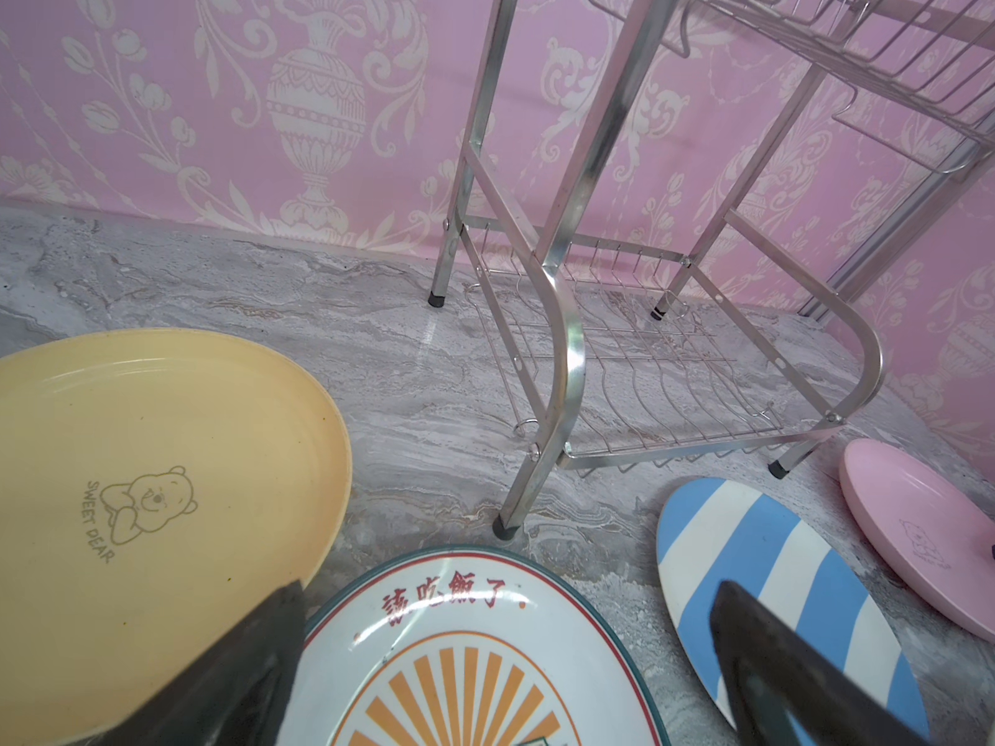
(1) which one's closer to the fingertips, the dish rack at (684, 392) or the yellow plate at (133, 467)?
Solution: yellow plate
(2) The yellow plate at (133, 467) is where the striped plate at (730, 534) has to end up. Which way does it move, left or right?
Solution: left
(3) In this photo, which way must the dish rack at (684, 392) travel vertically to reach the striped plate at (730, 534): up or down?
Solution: down
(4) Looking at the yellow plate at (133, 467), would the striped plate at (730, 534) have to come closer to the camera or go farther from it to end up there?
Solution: closer
